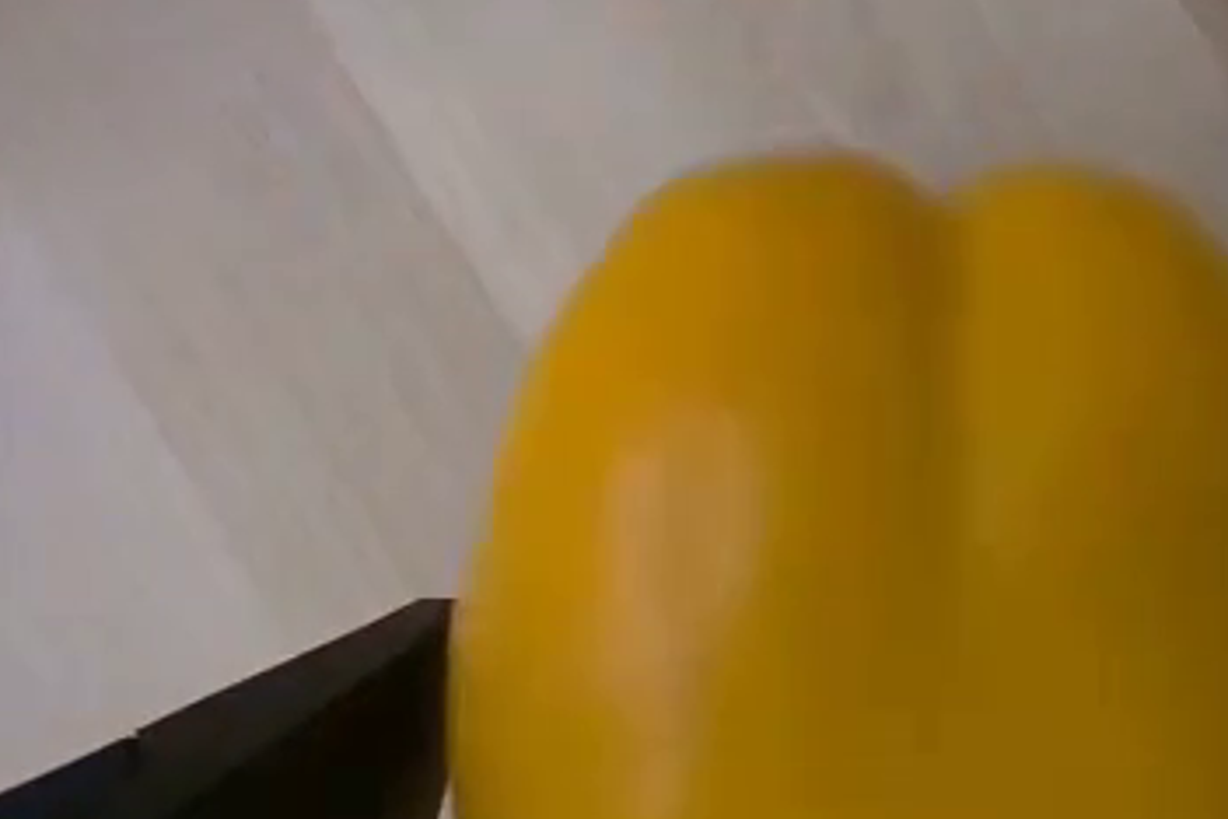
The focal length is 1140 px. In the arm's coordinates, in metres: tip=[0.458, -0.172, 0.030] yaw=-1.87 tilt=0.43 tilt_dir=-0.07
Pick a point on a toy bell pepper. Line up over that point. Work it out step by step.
Toy bell pepper: pixel (897, 603)
Going straight down, the gripper lands at: (887, 653)
Gap right in the picture: about 0.001 m
Gap up in the picture: about 0.007 m
Picture right, in the arm's axes = (cos(yaw), sin(yaw)) = (cos(-1.87), sin(-1.87)) = (-0.295, -0.956)
Picture up, in the arm's axes = (-sin(yaw), cos(yaw)) = (0.956, -0.295)
Move = gap right * picture right + gap up * picture up = 0.001 * (-0.295, -0.956) + 0.007 * (0.956, -0.295) = (0.006, -0.003) m
Target = tip + move = (0.458, -0.172) + (0.006, -0.003) = (0.464, -0.175) m
Distance to move = sqrt(0.006^2 + (-0.003)^2) = 0.007 m
Lined up to begin with (within 0.02 m)? 0.007 < 0.02, so yes
